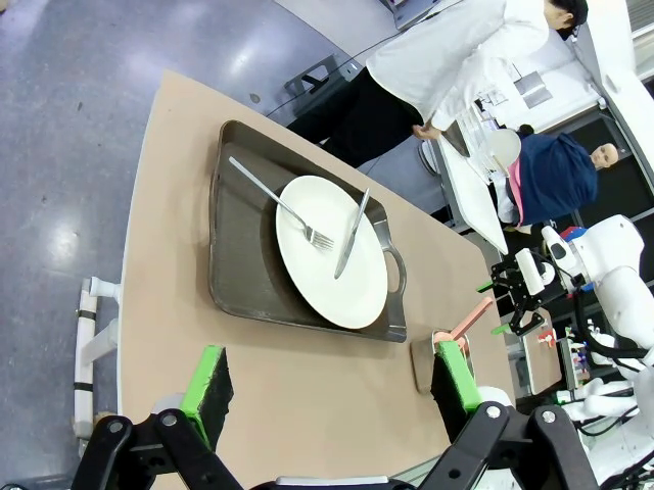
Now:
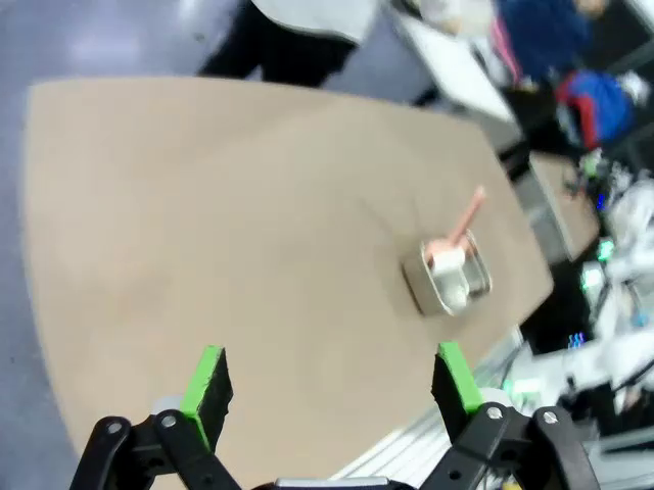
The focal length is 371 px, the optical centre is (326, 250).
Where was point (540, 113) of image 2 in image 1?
hidden
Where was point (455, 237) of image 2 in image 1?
[456, 333]
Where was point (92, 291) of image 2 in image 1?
[181, 263]
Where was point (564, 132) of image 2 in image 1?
hidden
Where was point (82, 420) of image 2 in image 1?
[133, 369]
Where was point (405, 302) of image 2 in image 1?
[406, 375]
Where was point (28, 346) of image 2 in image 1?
[9, 308]
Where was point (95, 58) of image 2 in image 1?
hidden
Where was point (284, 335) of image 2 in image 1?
[318, 364]
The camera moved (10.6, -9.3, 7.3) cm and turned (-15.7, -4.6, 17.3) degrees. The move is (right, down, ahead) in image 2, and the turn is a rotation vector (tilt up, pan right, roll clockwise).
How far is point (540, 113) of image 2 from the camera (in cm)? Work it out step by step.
Match in image 1: hidden, so can't triangulate
Depth by eye ≈ 366.4 cm
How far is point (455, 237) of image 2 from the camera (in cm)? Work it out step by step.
Match in image 1: (456, 333)
Lens distortion: too large to triangulate
Depth by eye ≈ 59.7 cm
